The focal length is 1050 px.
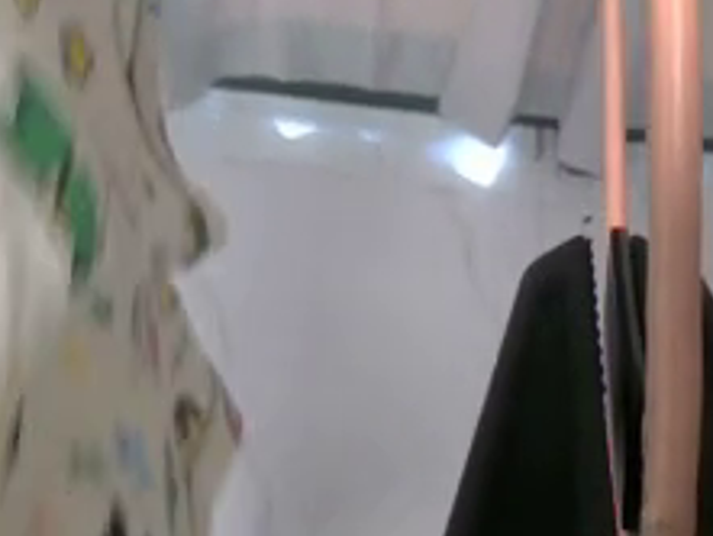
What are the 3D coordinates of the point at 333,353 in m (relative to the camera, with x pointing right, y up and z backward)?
(-0.023, -0.098, -1.228)

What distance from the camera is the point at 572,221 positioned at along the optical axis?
1.327 metres

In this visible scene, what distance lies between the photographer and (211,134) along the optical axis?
54.56 inches

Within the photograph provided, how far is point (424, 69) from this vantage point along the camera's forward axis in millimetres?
1364

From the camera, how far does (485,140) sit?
4.496ft

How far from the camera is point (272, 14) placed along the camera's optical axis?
1.339 metres

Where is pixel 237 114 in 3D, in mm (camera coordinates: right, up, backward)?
(-149, 199, -1397)

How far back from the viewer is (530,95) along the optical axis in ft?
4.393

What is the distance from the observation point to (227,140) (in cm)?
138.1

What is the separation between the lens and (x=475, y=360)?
1.226 m

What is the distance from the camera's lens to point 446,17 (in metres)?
1.305
